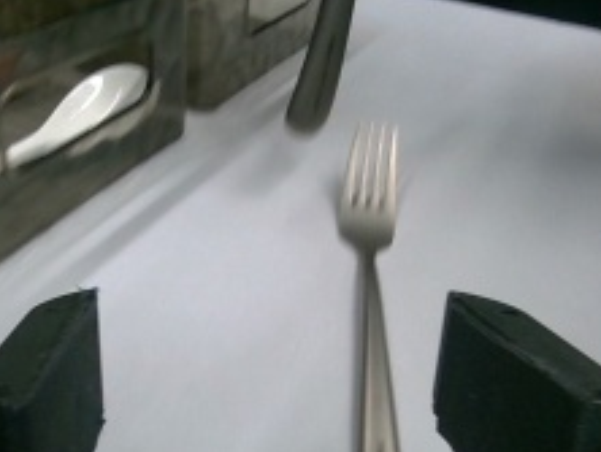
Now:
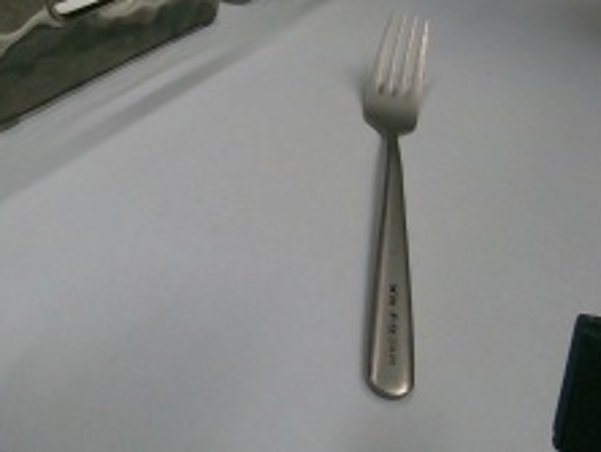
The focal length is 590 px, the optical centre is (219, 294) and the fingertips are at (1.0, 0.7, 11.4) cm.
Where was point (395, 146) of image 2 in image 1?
[372, 267]
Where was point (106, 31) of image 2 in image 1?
[69, 169]
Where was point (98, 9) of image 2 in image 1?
[59, 151]
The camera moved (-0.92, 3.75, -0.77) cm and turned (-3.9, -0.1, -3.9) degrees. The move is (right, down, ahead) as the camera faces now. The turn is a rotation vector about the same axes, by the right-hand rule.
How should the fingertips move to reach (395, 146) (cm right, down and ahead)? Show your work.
Same point in image 1: (372, 267)
Lens distortion: small
Corrected for the turn = (372, 267) rotated by (3.9, 0.1, 3.9) degrees = (377, 237)
Shift in y = 237 - 146 = 91 px
Pixels from centre = 237 - 294 = -57 px
Depth = (focal length · move down - pixels from centre · move ahead) / shift = (590 · 3.75 - (-57) · (-0.77)) / 91 = (2212.5 - 43.89) / 91 = 2168.61 / 91 = 23.8 cm
Right of the camera = (x - centre x) · depth / focal length = (395 - 219) · 23.8 / 590 = 7.1 cm
Down from the camera = (y - centre y) · depth / focal length = (146 - 294) · 23.8 / 590 = -6.0 cm
Offset = (right, down, depth) - fingertips = (7.1, -6.0, 23.8) - (1.0, 0.7, 11.4) = (6.1, -6.7, 12.4) cm
Between the fingers? no
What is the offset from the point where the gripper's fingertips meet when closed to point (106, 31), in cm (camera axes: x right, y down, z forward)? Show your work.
Same point in image 1: (69, 169)
Lens distortion: small
Corrected for the turn = (69, 169) rotated by (3.9, 0.1, 3.9) degrees = (78, 116)
Shift in y = 116 - 31 = 85 px
Pixels from centre = 116 - 294 = -178 px
Depth = (focal length · move down - pixels from centre · move ahead) / shift = (590 · 3.75 - (-178) · (-0.77)) / 85 = (2212.5 - 137.06) / 85 = 2075.44 / 85 = 24.4 cm
Right of the camera = (x - centre x) · depth / focal length = (106 - 219) · 24.4 / 590 = -4.7 cm
Down from the camera = (y - centre y) · depth / focal length = (31 - 294) · 24.4 / 590 = -10.9 cm
Offset = (right, down, depth) - fingertips = (-4.7, -10.9, 24.4) - (1.0, 0.7, 11.4) = (-5.7, -11.6, 13.0) cm
Between the fingers? no
